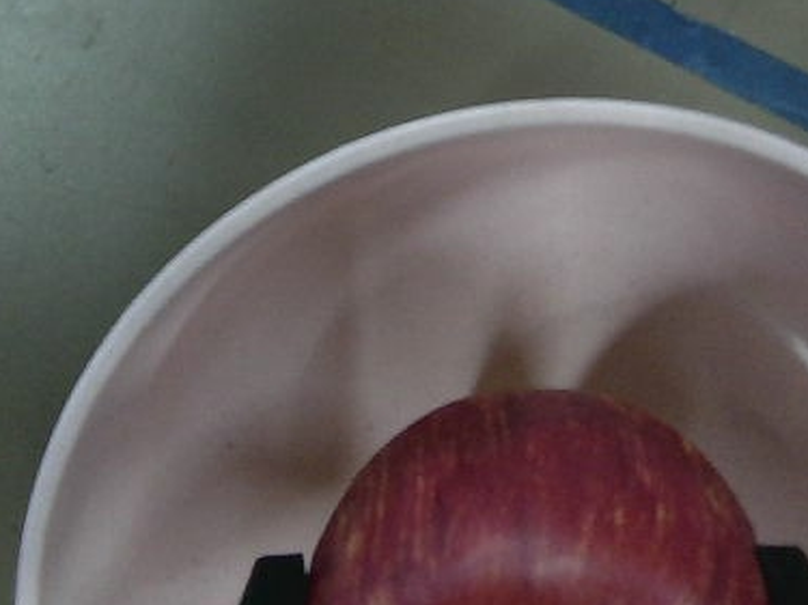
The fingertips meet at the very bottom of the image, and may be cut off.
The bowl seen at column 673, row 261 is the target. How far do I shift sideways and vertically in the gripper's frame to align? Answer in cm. Right: 3.2 cm, then up: 4.9 cm
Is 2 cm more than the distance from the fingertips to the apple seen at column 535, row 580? No
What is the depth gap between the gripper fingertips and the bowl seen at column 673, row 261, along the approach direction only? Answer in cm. 4.1 cm
